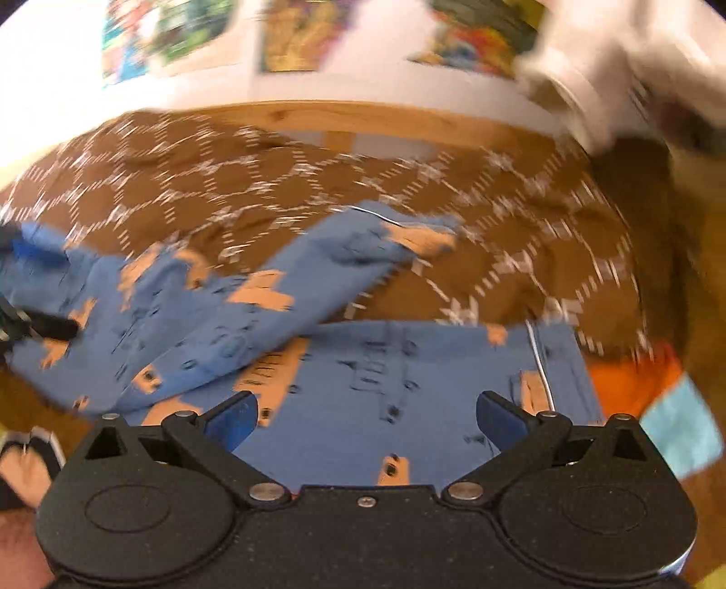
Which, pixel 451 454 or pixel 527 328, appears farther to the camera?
pixel 527 328

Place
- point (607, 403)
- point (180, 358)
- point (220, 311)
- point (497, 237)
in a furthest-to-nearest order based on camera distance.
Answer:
point (497, 237), point (220, 311), point (180, 358), point (607, 403)

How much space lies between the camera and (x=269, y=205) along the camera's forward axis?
0.430 metres

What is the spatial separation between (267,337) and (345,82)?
52.2 centimetres

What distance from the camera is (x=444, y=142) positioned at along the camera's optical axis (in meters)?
0.490

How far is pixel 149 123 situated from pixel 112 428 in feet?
2.017

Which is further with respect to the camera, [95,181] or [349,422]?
[95,181]

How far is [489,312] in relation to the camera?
0.900 feet

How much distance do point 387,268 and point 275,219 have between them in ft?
0.581

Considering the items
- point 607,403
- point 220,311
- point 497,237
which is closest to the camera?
point 607,403

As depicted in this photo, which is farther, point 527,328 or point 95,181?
point 95,181

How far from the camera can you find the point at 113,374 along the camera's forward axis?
0.745 feet

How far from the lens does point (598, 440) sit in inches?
2.63

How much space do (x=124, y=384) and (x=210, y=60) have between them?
0.680 m

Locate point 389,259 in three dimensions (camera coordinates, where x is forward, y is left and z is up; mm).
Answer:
(312, -20, 49)

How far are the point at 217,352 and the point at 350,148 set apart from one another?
1.434ft

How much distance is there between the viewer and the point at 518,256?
11.31 inches

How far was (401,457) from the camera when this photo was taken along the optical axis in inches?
7.34

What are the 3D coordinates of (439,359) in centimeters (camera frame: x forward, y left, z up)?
(25.7, -5.5, -3.6)

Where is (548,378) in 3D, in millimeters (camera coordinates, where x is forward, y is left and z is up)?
(211, -127, -46)

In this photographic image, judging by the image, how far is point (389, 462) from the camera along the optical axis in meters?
0.184

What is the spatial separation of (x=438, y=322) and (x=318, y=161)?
35.5 cm

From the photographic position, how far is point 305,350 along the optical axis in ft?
0.879
